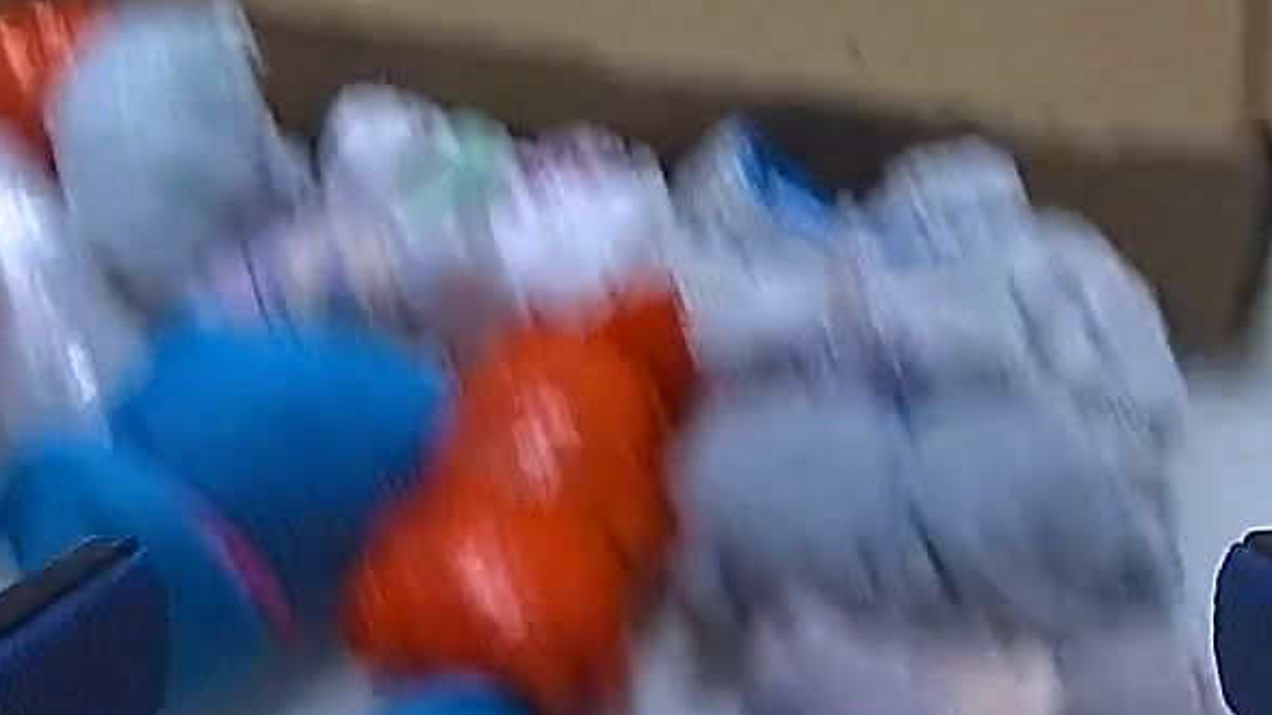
Does the orange bag at pixel (540, 521) surpass 9 cm in width? True or false?
Answer: False
How far from the camera would you say the orange bag at pixel (540, 521) is in centimetres?
Answer: Approximately 22.3 cm
